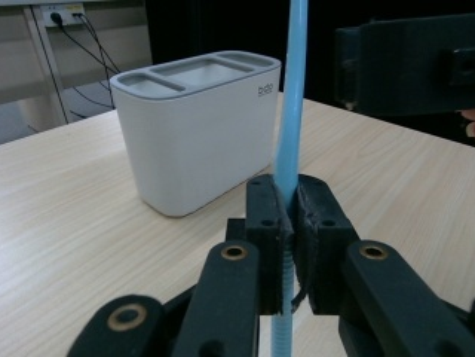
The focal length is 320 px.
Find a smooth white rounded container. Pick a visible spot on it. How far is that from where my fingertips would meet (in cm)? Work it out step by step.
Where the fingertips would meet: pixel (285, 200), depth ≈ 11.4 cm
Smooth white rounded container: pixel (196, 101), depth ≈ 23.2 cm
Forward = object depth − fingertip depth = 23.2 − 11.4 = 11.8 cm
Right of the fingertips ≈ -5.4 cm
Down from the fingertips ≈ -6.3 cm
Straight-line distance = √(forward² + right² + down²) = √(11.8² + (-5.4)² + (-6.3)²) = 14.4 cm
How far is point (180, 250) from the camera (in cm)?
25.6
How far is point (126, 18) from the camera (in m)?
1.496
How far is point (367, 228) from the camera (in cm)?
28.7
